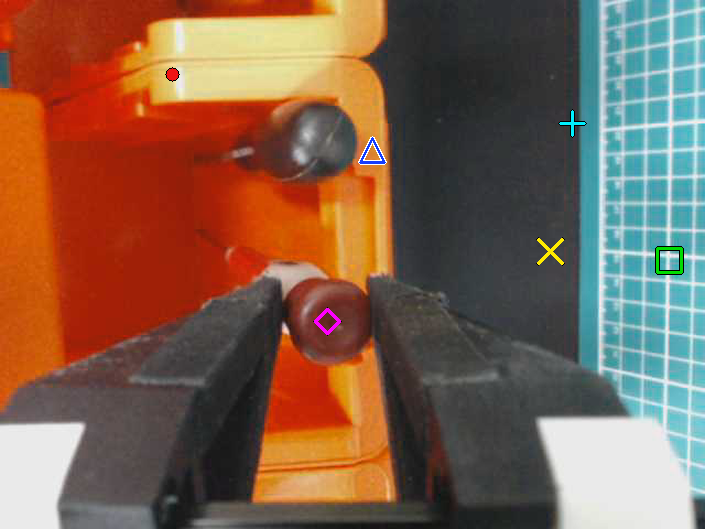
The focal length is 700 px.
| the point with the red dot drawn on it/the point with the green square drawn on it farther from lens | The point with the green square drawn on it |
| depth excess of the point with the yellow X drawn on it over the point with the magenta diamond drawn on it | 0.169 m |
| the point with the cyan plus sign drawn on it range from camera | 0.304 m |
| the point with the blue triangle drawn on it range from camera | 0.185 m |
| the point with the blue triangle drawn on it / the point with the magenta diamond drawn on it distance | 0.056 m |
